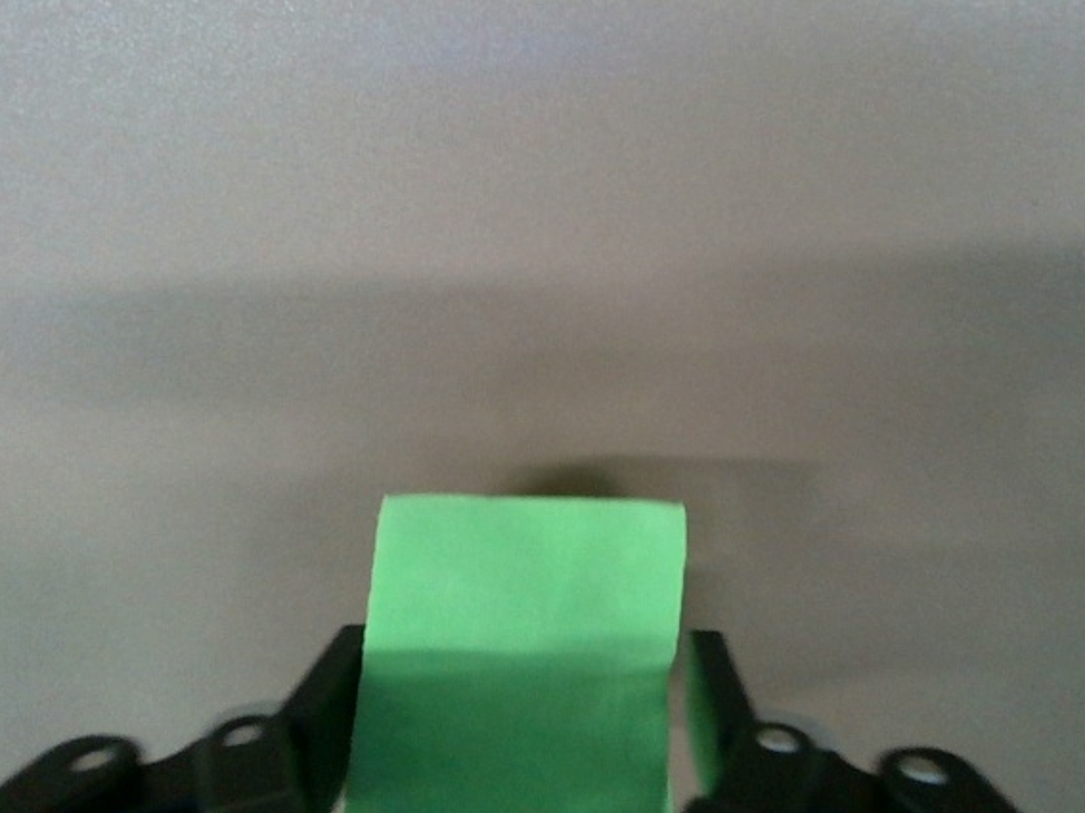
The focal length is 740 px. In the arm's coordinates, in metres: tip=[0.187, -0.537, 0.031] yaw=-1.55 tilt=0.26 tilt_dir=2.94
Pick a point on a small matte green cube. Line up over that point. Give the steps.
Small matte green cube: pixel (515, 691)
Going straight down, the gripper lands at: (531, 682)
Gap right in the image ≈ 0.001 m
Gap up in the image ≈ 0.021 m
Image right, in the arm's axes = (cos(yaw), sin(yaw)) = (cos(-1.55), sin(-1.55)) = (0.021, -1.000)
Image up, in the arm's axes = (-sin(yaw), cos(yaw)) = (1.000, 0.021)
Move = gap right × image right + gap up × image up = 0.001 × (0.021, -1.000) + 0.021 × (1.000, 0.021) = (0.021, -0.001) m
New position = tip + move = (0.187, -0.537) + (0.021, -0.001) = (0.208, -0.538) m
Length of the move = √(0.021² + (-0.001)²) = 0.021 m
Lined up before moving (within 0.02 m)? 0.021 ≥ 0.02, so no
